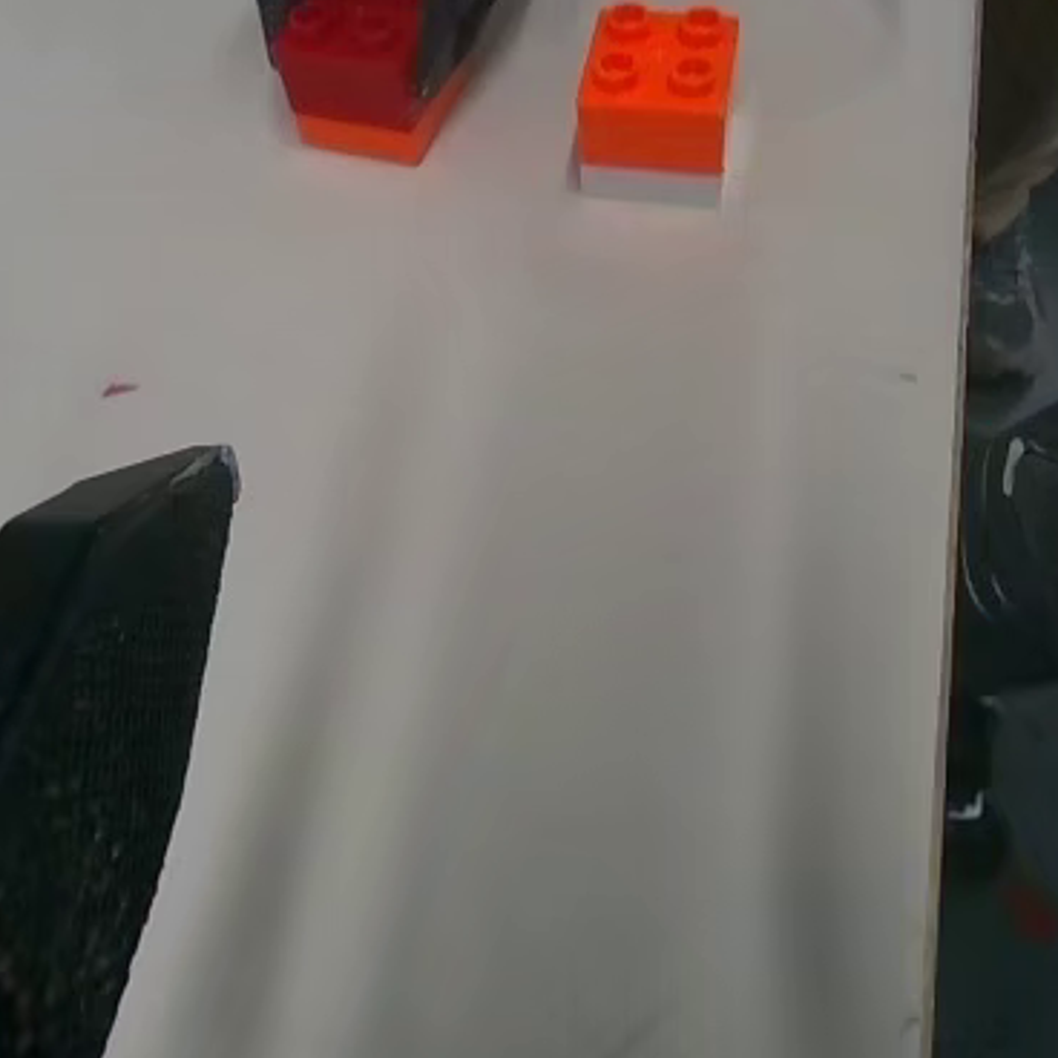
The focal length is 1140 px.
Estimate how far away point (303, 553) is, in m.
0.207
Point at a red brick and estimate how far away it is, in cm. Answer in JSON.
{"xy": [355, 27], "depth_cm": 24.3}
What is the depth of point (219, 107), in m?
0.274
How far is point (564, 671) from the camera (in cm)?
19.2
